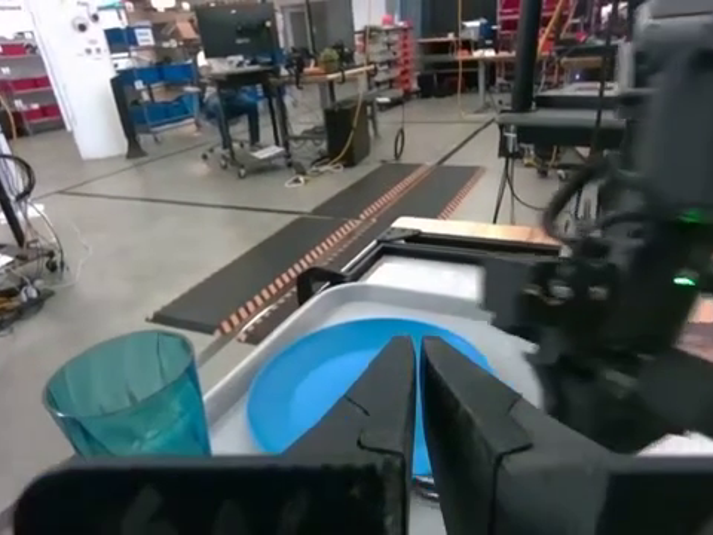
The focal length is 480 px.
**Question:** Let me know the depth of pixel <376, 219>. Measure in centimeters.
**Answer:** That's 318 cm.

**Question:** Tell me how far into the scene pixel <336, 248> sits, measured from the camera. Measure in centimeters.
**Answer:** It's roughly 284 cm from the lens.

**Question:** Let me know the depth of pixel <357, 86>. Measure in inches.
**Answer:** Its depth is about 184 in.

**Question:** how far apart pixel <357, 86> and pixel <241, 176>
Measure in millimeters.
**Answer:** My estimate is 1414 mm.

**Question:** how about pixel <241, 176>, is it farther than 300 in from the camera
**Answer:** No.

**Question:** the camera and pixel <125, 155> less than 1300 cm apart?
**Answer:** Yes.

